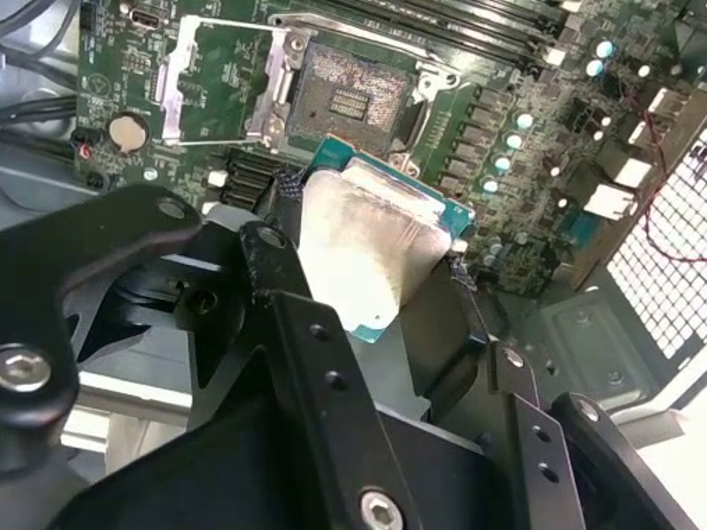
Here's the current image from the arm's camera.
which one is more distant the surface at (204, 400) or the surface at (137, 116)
The surface at (137, 116)
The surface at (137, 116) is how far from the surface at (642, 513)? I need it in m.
0.293 metres
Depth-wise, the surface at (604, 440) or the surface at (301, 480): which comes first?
The surface at (301, 480)
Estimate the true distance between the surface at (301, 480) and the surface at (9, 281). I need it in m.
0.045 metres
